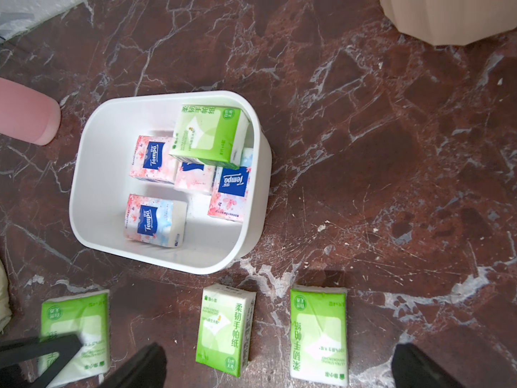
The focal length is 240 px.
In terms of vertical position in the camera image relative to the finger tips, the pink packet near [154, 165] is further up.
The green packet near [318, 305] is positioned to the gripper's right.
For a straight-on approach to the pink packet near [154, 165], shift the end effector 0.15 m to the left and 0.01 m up.
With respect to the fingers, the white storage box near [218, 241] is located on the left.
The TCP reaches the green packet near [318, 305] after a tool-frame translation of 0.03 m to the right, 0.08 m down and 0.10 m forward.
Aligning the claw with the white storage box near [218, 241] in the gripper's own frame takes 0.07 m to the left and 0.07 m down.
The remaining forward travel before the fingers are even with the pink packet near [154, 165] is 0.23 m.
